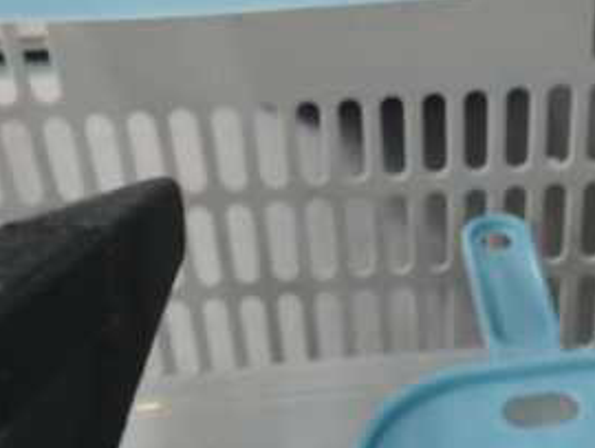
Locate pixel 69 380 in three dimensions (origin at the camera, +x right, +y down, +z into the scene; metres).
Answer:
(-0.021, 0.015, 0.136)

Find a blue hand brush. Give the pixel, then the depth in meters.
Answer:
(527,422), 0.425 meters

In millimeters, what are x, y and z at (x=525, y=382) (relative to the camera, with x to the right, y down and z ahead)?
(70, 48, 437)

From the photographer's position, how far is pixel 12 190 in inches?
19.96

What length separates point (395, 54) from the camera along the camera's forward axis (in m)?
0.48

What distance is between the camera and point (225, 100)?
1.604ft

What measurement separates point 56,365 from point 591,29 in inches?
15.01

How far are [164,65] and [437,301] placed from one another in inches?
5.13

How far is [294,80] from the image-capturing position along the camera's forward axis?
1.596ft

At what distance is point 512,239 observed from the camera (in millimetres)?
497

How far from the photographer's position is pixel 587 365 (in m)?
0.44

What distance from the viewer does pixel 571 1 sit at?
476mm

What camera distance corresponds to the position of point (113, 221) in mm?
141
